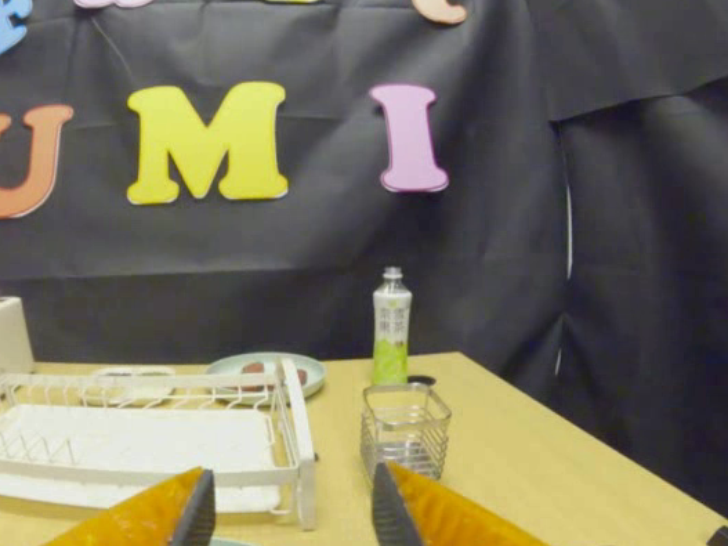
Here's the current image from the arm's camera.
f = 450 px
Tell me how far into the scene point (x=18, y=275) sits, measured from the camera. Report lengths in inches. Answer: 29.3 in
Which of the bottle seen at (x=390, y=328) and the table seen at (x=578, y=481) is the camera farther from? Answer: the bottle
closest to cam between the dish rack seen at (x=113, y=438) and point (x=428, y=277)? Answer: the dish rack seen at (x=113, y=438)
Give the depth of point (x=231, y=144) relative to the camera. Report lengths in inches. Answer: 34.7 in
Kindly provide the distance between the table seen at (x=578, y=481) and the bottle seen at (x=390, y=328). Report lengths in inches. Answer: 15.1 in
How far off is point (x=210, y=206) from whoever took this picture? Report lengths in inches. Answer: 34.5 in
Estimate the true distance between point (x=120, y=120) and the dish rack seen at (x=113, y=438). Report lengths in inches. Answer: 29.6 in
